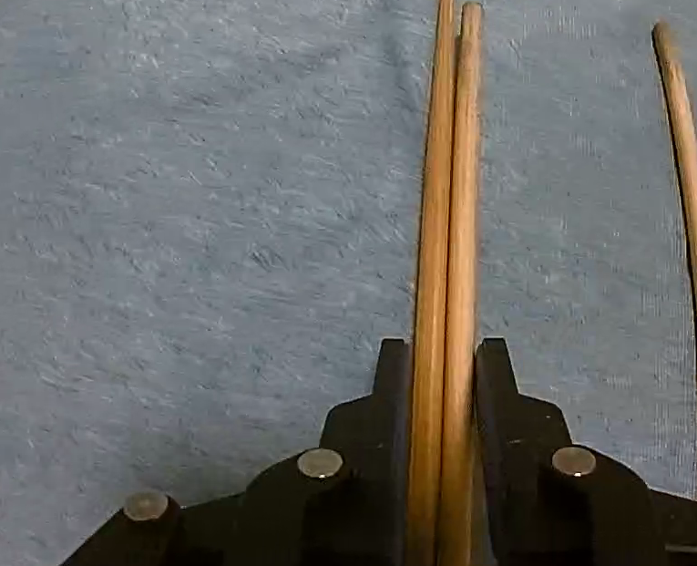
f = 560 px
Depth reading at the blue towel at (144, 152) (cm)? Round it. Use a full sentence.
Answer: The blue towel at (144, 152) has a depth from the camera of 14 cm.
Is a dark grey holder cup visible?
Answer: Nope.
